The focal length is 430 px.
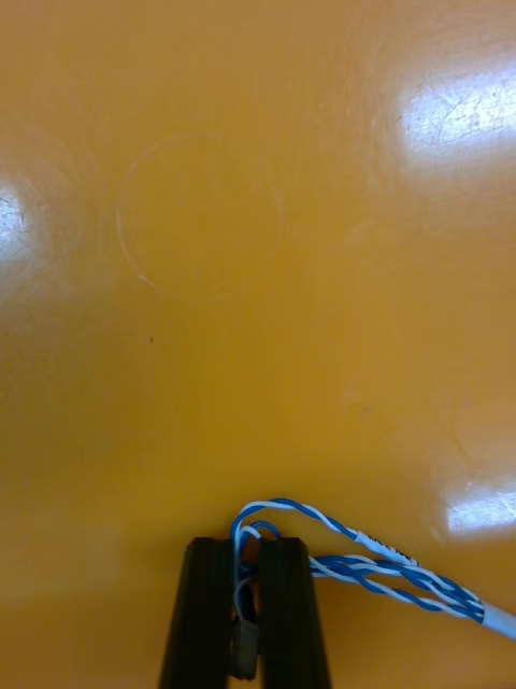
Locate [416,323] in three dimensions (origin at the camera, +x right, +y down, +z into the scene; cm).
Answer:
(3.5, -0.4, 8.9)

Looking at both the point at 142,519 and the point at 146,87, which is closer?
the point at 146,87

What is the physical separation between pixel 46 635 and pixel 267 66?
0.14 metres

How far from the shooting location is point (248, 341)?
0.09m

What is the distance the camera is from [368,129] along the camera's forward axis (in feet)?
0.26

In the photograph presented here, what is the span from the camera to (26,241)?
3.36 inches

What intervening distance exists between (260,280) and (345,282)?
1.7 centimetres

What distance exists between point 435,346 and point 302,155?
0.156ft

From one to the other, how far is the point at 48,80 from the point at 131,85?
0.02m

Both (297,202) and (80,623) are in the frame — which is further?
(80,623)

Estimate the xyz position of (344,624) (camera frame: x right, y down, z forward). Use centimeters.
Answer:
(2.4, 7.1, 10.6)

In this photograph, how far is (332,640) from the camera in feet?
0.35

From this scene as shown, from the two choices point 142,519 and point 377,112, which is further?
point 142,519

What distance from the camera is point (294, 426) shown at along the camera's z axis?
9.4 centimetres

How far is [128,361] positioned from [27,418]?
27mm

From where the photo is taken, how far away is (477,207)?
0.272 ft

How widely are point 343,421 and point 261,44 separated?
7.6 centimetres

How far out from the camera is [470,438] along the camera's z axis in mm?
94

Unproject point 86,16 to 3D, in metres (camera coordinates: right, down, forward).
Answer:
(-0.029, -0.059, 0.076)

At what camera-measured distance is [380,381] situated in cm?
9.2

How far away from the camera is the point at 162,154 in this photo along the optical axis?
3.20 inches
